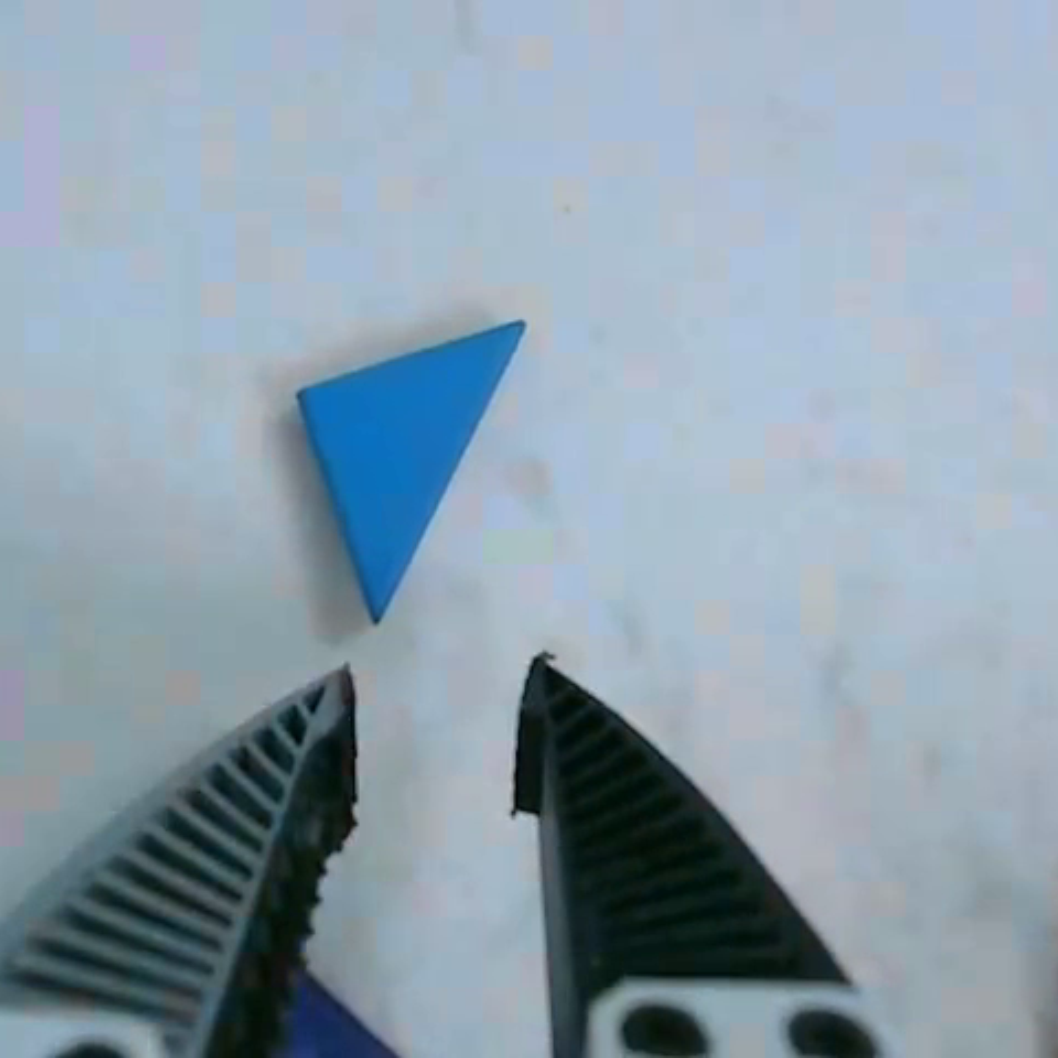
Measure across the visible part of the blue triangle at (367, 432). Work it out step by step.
Real size: about 2.3 cm
Endpoints: (298, 398), (452, 474)
Size in pixels = sqrt((452 - 298)^2 + (474 - 398)^2) = 172 px
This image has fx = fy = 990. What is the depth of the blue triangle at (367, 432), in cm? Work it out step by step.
Depth = focal length * real size / size in pixels = 990 * 2.3 / 172 = 13.2 cm
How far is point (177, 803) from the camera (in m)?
0.098
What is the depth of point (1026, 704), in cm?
14.9
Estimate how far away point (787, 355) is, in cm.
14.6
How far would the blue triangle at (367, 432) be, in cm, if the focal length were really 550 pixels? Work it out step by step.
Depth = focal length * real size / size in pixels = 550 * 2.3 / 172 = 7.4 cm
